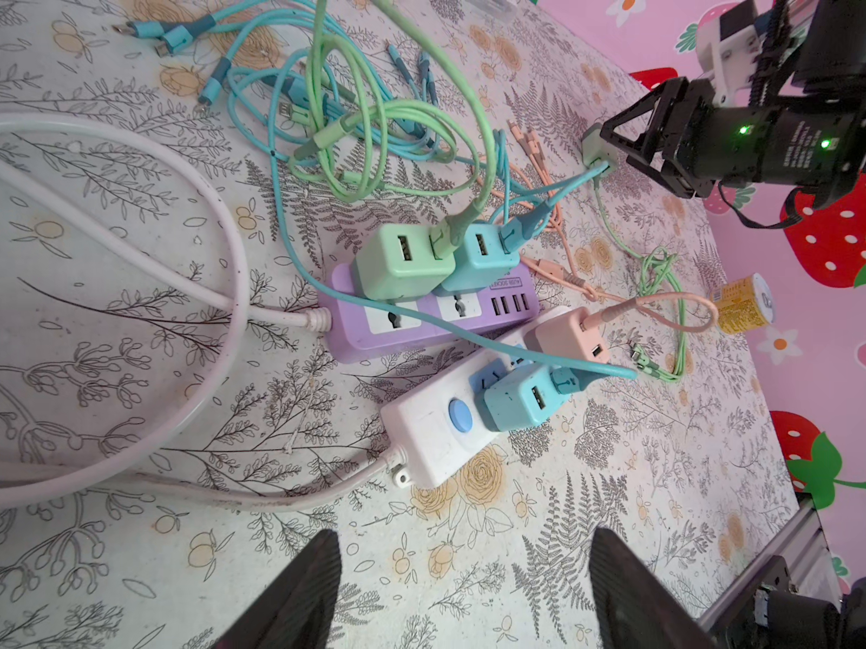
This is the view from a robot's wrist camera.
Estimate how far the white power strip seen at (x=424, y=449) sits to the left or right of the gripper tips. Report lengths in centimeters. Positive means left.
2.3
find the forward offset of the white power strip seen at (x=424, y=449) from the fingertips along the tool axis
Report lengths in centimeters.
9.7
